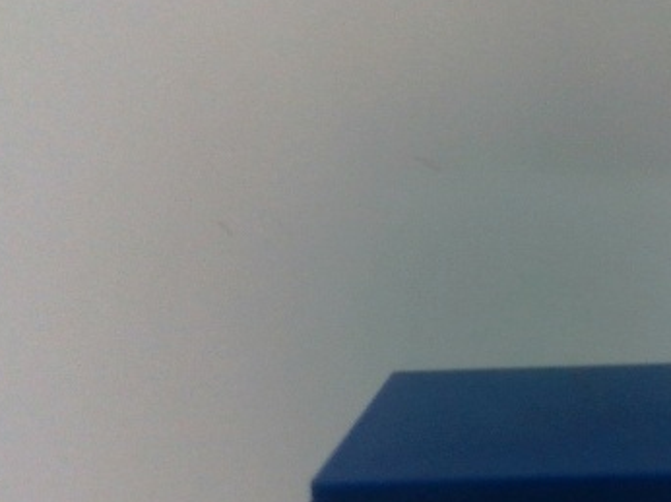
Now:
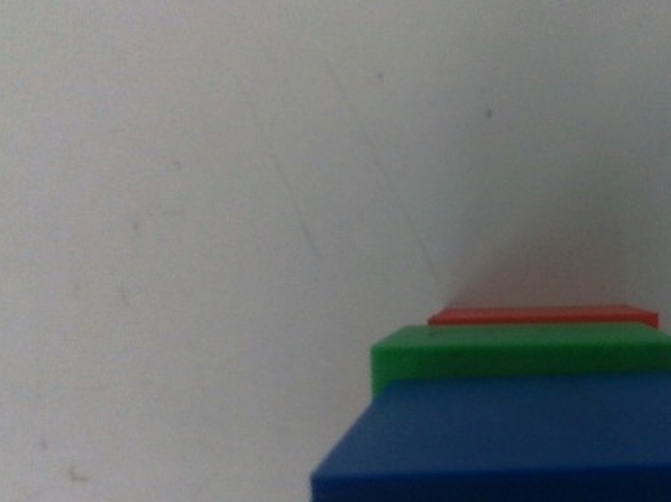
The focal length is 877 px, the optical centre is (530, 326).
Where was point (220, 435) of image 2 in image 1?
out of view
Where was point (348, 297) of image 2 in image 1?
out of view
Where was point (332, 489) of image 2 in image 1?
on the gripper
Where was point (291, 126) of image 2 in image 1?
out of view
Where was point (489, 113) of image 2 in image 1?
out of view
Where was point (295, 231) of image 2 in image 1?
out of view
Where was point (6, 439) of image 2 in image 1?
out of view
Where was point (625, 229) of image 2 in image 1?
out of view
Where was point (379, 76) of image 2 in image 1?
out of view
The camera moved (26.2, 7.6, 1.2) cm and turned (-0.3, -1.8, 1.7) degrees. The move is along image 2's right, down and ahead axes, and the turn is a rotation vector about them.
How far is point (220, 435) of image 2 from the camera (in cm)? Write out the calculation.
In image 1: out of view, so can't triangulate
Depth by eye: about 23.6 cm
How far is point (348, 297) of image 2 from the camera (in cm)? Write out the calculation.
In image 1: out of view, so can't triangulate
Depth by eye: about 23.4 cm
